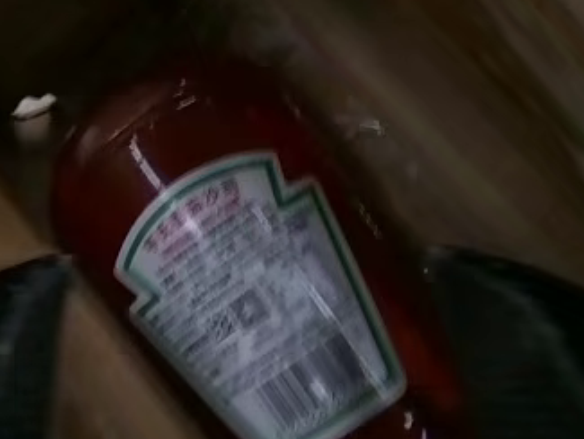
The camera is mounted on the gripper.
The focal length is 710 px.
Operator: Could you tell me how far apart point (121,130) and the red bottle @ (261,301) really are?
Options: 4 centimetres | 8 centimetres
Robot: 4 centimetres
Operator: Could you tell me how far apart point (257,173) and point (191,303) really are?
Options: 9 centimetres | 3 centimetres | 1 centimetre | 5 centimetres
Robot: 3 centimetres
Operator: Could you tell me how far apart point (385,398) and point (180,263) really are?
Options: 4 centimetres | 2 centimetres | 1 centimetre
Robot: 4 centimetres
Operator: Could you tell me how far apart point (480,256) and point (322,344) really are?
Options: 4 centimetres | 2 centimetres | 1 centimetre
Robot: 4 centimetres
